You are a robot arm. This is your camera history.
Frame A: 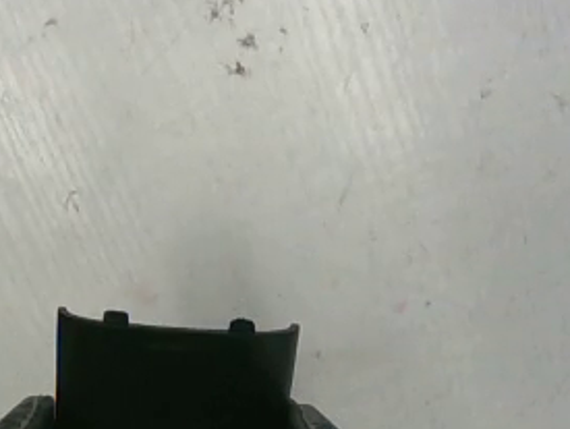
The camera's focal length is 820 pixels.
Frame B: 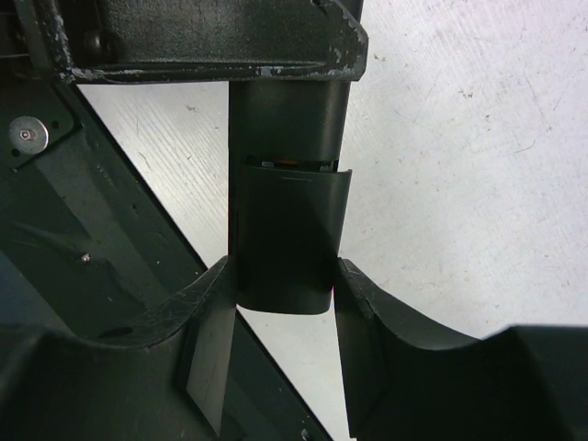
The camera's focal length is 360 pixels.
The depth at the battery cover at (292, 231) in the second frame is 0.133 metres.
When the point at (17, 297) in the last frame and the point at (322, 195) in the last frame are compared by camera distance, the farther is the point at (17, 297) in the last frame.
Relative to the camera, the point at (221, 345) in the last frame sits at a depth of 0.113 metres.
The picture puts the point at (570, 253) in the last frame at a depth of 0.332 metres.
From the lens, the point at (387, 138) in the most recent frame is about 0.302 metres away.
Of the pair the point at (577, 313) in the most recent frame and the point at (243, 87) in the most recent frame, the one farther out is the point at (577, 313) in the most recent frame.
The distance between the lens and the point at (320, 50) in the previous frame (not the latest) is 0.226 metres.
